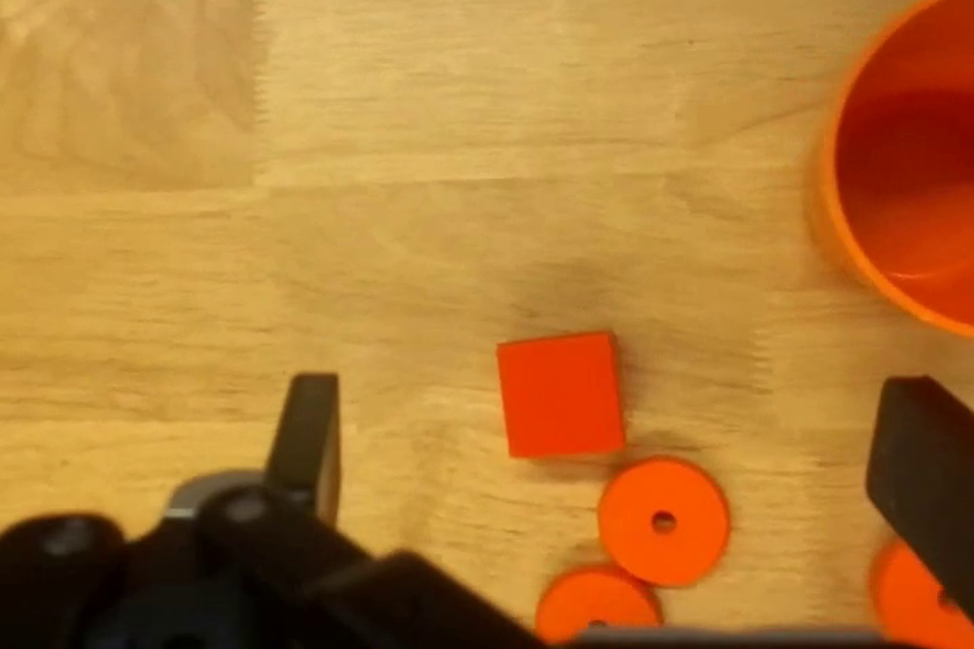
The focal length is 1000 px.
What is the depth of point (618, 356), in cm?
28.9
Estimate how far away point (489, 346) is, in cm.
30.9
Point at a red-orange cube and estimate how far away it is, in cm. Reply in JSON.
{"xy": [555, 370], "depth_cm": 27.7}
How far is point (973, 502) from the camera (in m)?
0.131
